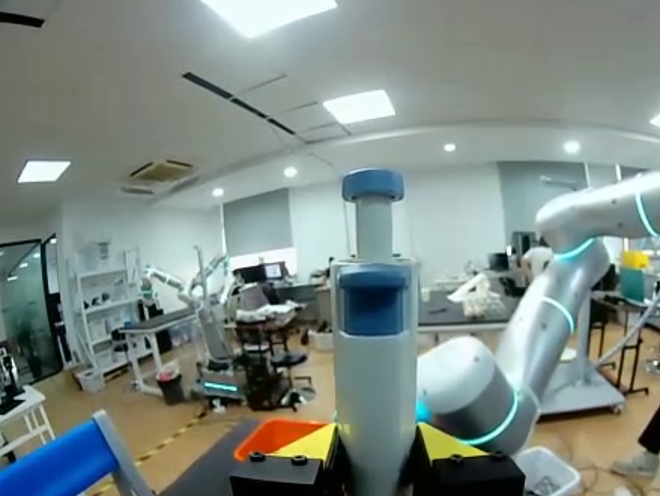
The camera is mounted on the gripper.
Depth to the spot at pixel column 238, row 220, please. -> 6.181 m
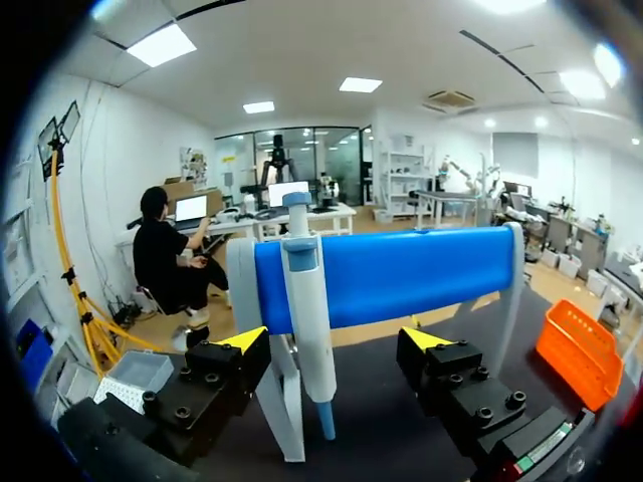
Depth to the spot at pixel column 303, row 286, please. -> 0.118 m
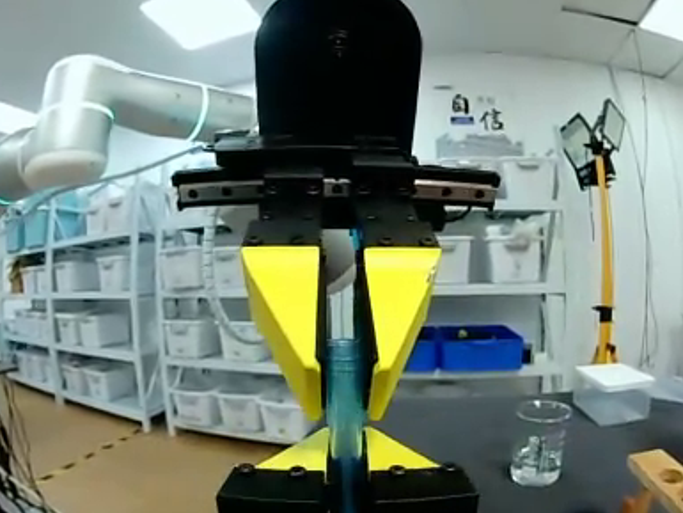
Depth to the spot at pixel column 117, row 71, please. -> 0.429 m
